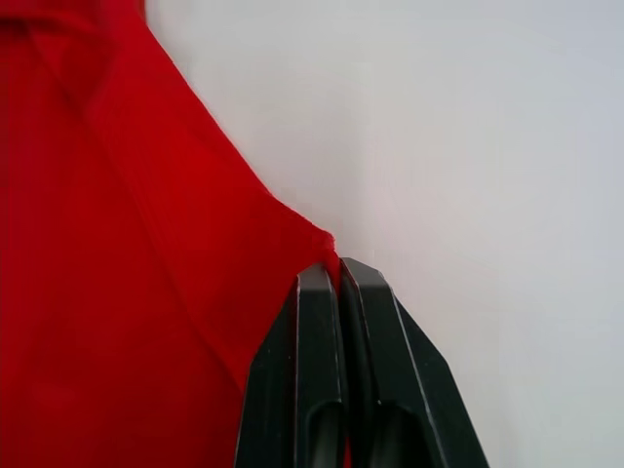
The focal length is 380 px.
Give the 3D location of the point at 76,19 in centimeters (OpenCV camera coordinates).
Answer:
(-11.2, -10.1, 17.9)

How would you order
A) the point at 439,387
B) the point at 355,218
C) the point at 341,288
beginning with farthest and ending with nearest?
the point at 355,218 > the point at 341,288 > the point at 439,387

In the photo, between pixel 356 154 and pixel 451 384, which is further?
pixel 356 154

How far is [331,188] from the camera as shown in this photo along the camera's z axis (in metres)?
0.155

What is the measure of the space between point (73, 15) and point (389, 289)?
0.662ft

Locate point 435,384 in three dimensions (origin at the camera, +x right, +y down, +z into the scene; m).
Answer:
(0.019, 0.024, 0.059)

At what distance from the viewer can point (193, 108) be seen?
0.169 metres

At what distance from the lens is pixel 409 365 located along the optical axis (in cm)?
6.0

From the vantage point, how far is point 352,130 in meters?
0.170

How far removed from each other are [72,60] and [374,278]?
182 mm

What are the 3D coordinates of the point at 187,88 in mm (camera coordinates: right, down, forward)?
(-57, -66, 174)

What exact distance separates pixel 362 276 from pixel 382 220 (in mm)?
70

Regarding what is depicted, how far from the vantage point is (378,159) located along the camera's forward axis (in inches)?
6.35

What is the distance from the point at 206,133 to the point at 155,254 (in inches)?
2.30

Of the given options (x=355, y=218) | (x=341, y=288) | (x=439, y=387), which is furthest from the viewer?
(x=355, y=218)

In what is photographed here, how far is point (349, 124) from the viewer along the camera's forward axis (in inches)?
6.78

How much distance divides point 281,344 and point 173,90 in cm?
14.8

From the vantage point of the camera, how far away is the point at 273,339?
0.067 meters

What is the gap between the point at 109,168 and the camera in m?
0.159

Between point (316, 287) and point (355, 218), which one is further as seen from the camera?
point (355, 218)

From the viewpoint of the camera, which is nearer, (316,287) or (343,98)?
(316,287)

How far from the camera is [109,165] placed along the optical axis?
0.160 metres

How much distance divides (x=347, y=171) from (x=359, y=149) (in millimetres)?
13
